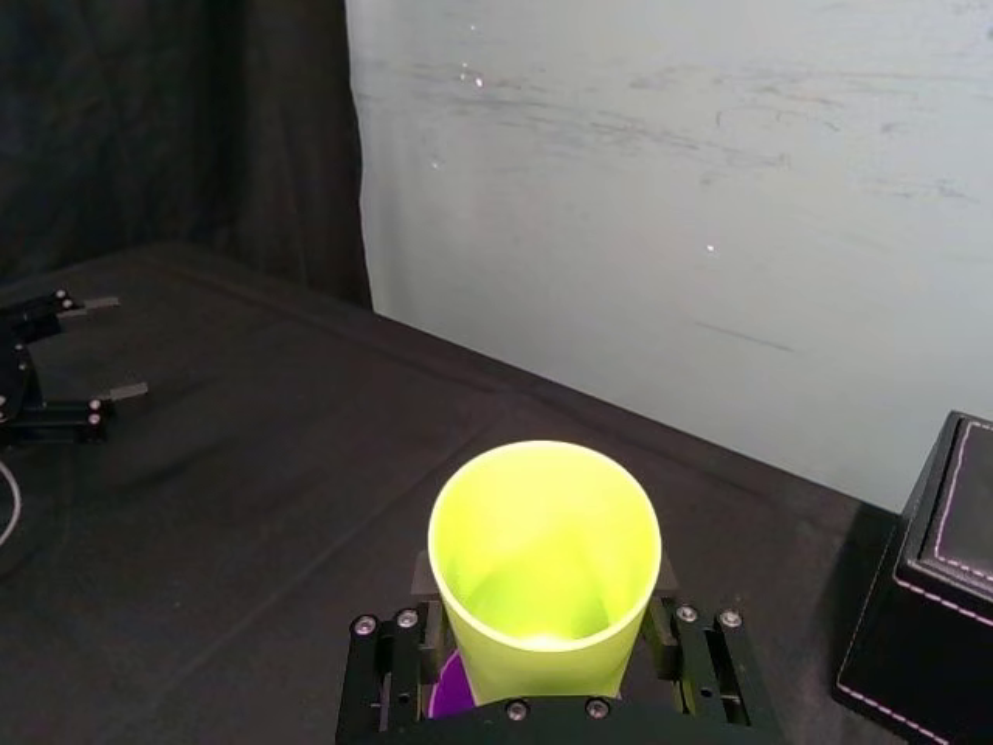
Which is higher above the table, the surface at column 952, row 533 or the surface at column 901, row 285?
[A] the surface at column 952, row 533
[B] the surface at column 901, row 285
A
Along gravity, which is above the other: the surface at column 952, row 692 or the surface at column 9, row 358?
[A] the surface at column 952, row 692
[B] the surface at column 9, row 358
B
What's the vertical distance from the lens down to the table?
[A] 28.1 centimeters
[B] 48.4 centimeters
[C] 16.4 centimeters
A
